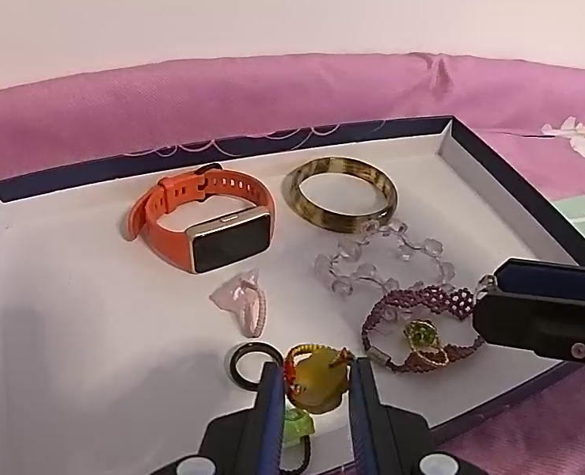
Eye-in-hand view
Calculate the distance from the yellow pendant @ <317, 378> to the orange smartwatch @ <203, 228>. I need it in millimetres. Around 113 millimetres, point to point.
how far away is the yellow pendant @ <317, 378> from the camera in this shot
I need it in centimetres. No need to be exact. Roughly 12 centimetres.
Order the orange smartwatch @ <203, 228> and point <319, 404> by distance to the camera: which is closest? It looks like point <319, 404> is nearer.
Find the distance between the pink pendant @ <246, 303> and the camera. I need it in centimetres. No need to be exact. It's 21 centimetres away.
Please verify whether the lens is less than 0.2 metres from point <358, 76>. no
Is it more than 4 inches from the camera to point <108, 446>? yes
